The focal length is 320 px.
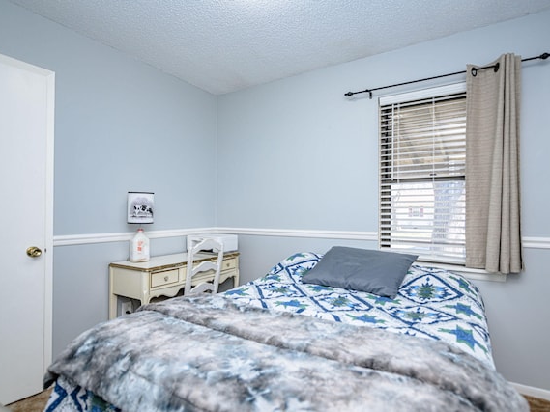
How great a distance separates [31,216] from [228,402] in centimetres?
208

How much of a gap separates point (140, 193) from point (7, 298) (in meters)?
1.13

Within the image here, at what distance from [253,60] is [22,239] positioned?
87.9 inches

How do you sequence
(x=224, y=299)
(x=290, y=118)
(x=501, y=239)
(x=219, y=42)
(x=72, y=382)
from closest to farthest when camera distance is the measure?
(x=72, y=382) < (x=224, y=299) < (x=501, y=239) < (x=219, y=42) < (x=290, y=118)

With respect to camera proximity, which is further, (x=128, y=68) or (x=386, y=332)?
(x=128, y=68)

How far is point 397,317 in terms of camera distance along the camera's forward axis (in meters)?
1.51

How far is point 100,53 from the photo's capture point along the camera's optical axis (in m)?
2.54

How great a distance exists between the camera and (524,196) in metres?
2.11

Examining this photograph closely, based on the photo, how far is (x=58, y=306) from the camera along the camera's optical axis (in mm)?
2299

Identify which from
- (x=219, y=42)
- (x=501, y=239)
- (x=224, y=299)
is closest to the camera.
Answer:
(x=224, y=299)

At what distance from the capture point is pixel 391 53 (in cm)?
262

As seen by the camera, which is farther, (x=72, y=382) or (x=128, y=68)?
(x=128, y=68)

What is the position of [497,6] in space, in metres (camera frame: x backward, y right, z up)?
(-2.03, 1.44, 1.30)

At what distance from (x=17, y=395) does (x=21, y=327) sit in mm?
435

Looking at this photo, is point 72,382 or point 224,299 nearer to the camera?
point 72,382

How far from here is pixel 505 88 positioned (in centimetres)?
210

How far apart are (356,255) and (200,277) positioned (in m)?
1.34

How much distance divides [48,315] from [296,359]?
6.75 feet

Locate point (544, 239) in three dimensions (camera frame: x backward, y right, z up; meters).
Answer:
(-2.05, 1.77, -0.22)

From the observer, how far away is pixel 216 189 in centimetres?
364

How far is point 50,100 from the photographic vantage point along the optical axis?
2260 mm

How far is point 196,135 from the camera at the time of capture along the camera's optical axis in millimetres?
3400

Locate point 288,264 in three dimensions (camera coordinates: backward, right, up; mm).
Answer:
(-2541, 110, -474)
